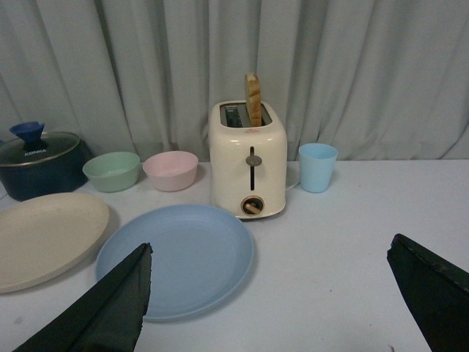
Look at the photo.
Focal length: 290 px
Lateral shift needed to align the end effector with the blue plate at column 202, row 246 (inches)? 2.4 to the left
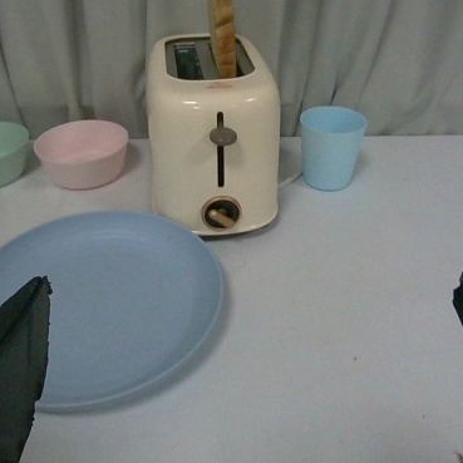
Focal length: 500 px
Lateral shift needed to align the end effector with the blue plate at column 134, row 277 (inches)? 2.5 to the left
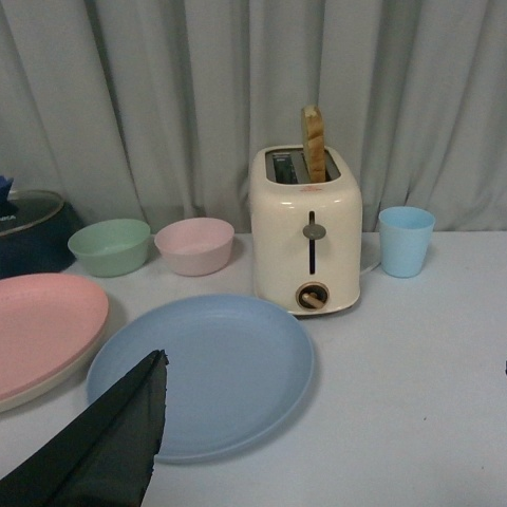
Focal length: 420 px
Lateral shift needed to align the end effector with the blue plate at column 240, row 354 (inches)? 2.4 to the left
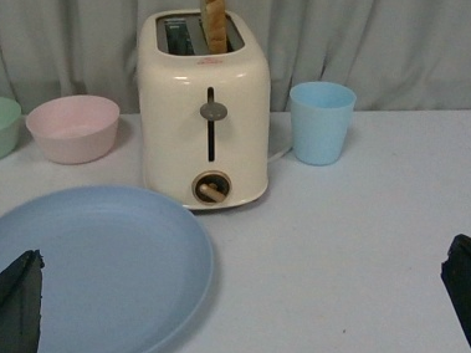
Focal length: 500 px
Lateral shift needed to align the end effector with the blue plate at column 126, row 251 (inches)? 2.5 to the left
